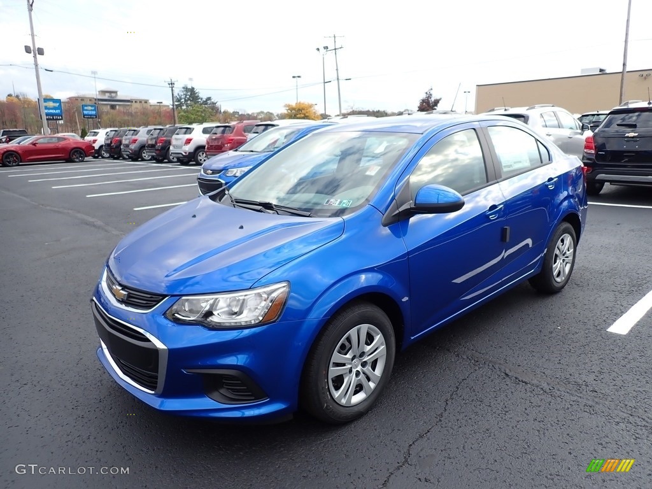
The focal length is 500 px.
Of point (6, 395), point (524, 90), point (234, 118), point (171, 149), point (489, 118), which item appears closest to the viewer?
point (6, 395)

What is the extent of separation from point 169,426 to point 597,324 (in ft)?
10.7

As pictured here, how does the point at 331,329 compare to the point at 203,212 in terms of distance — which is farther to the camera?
the point at 203,212

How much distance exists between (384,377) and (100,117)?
7720 cm

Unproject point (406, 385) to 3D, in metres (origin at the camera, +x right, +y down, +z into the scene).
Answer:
(0.51, 0.89, 3.15)

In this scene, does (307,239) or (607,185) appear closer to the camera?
(307,239)

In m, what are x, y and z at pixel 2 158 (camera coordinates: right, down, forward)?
(-15.18, -4.05, 23.56)

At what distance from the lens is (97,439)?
8.84 ft

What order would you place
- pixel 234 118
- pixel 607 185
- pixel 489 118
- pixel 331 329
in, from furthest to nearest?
1. pixel 234 118
2. pixel 607 185
3. pixel 489 118
4. pixel 331 329

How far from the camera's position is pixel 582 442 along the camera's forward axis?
8.47 ft

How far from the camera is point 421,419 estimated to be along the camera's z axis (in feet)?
9.21

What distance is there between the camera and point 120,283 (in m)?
2.67

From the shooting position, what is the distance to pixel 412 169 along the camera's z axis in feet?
10.4

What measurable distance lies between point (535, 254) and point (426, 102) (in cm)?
4167

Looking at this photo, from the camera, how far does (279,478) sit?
238cm

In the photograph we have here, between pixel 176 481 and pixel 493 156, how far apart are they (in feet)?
9.86

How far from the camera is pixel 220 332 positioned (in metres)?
2.32

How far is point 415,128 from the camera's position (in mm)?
3529

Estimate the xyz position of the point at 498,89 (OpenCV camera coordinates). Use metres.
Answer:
(19.05, -17.15, 55.47)

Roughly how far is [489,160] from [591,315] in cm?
161

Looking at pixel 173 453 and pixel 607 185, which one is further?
pixel 607 185

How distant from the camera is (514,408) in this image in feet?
9.46

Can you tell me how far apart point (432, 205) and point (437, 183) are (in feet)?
1.49
